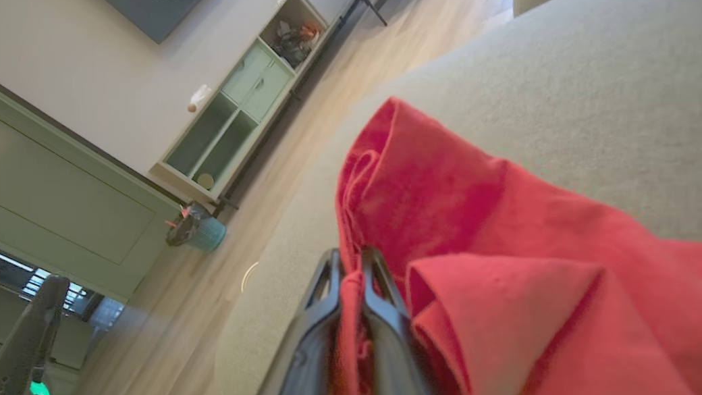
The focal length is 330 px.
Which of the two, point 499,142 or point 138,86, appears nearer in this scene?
point 499,142

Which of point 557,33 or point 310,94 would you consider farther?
point 310,94

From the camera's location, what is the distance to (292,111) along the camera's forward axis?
257.4 centimetres

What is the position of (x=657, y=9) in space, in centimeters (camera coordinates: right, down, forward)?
(19.8, -12.2, 21.1)

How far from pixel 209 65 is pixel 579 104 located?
8.460 feet

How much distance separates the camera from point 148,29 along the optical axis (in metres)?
2.067

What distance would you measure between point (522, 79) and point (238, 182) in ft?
7.883

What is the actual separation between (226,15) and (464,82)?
2.606m

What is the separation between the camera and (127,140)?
2140 millimetres

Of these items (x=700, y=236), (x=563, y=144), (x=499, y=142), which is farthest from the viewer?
(x=499, y=142)

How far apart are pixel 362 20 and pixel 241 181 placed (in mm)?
1507

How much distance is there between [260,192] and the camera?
1979mm

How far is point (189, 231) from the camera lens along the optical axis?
1975 millimetres

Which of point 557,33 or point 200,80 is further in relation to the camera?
point 200,80

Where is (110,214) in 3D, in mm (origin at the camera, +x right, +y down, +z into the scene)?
(-1786, 126, 2430)

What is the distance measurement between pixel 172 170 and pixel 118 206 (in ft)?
2.306

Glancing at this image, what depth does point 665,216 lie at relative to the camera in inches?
5.63

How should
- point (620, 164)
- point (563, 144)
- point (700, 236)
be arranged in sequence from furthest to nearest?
point (563, 144)
point (620, 164)
point (700, 236)

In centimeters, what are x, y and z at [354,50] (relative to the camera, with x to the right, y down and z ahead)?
(2.6, -98.0, 223.9)

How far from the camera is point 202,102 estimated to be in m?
2.233

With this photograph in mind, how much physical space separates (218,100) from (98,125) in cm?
75.3

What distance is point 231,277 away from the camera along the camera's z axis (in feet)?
5.302

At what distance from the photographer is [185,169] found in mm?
2275
